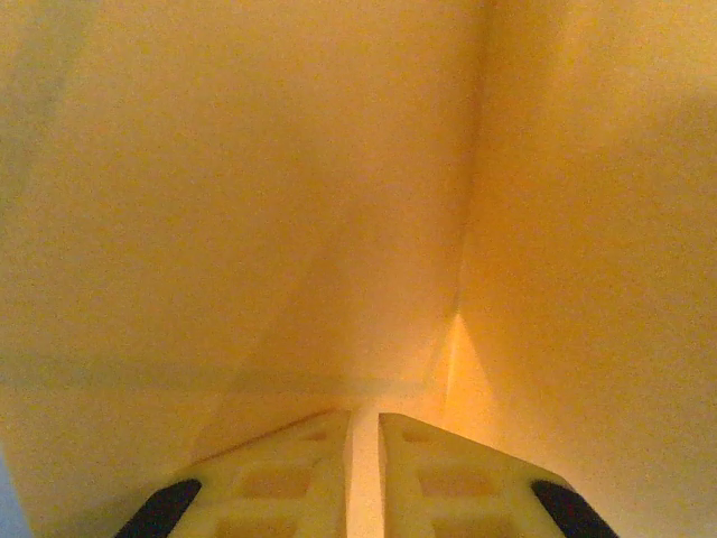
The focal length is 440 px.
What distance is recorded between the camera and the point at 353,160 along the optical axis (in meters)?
0.077

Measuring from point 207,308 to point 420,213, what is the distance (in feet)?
0.169

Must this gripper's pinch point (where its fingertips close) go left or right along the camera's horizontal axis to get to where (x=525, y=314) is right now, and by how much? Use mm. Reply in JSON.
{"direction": "right", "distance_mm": 37}

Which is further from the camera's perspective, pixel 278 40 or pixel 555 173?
pixel 555 173

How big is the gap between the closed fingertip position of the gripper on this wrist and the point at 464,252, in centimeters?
5.0

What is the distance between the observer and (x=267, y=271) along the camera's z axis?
68mm

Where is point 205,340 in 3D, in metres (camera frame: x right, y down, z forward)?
(-0.021, 0.010, 0.063)

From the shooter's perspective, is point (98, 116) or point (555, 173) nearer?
point (98, 116)

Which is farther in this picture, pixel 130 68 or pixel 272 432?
pixel 272 432

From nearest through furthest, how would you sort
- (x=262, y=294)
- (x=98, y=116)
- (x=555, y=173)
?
(x=98, y=116)
(x=262, y=294)
(x=555, y=173)

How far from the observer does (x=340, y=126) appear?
7.3 centimetres

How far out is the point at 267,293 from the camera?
69 millimetres

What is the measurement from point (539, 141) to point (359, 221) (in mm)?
43

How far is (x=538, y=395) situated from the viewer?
0.097 meters

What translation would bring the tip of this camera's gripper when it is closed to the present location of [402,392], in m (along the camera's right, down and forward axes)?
(0.010, -0.005, 0.014)

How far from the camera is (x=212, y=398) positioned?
66 millimetres

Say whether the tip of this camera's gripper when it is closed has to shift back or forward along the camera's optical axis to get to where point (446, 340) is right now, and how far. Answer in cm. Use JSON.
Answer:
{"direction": "forward", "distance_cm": 2.3}

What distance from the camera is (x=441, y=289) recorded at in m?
0.109

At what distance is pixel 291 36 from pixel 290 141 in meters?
0.014

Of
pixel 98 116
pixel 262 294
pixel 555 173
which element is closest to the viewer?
pixel 98 116

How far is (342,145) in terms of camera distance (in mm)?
74

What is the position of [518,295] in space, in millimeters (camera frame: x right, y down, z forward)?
(37, 5, 100)

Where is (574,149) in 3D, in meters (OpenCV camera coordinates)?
(0.043, -0.024, 0.086)

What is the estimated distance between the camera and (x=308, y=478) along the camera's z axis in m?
0.069

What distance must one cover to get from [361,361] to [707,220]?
0.065m

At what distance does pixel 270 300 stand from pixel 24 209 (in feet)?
0.115
